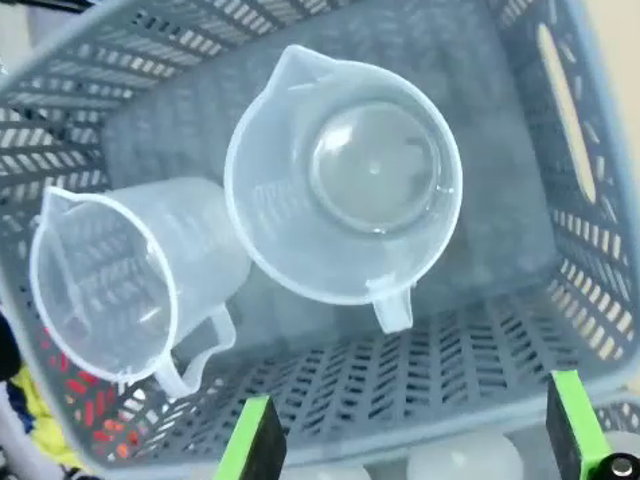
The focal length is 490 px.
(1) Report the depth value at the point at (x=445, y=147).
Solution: The depth is 0.192 m.
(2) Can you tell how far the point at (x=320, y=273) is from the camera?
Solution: About 0.217 m from the camera.
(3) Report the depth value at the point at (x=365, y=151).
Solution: 0.295 m or so.
